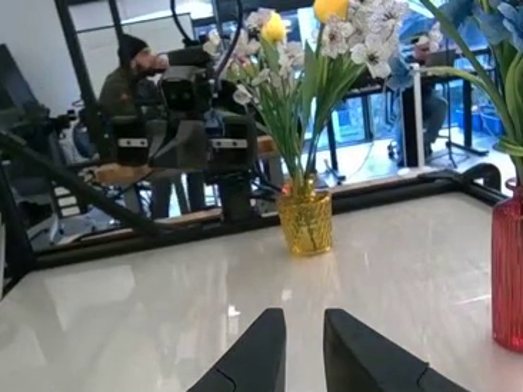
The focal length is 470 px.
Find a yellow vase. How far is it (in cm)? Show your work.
Pixel: (305, 209)
Endpoints: (303, 195), (308, 255)
Apparent span = √((308 − 303)² + (255 − 195)²) = 60 px
Physical span ≈ 7.3 cm
Depth = focal length × physical span ÷ apparent span = 470 × 7.3 ÷ 60 = 57.2 cm
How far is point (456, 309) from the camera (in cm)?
40.2
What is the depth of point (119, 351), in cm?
43.6
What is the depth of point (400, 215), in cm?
62.4
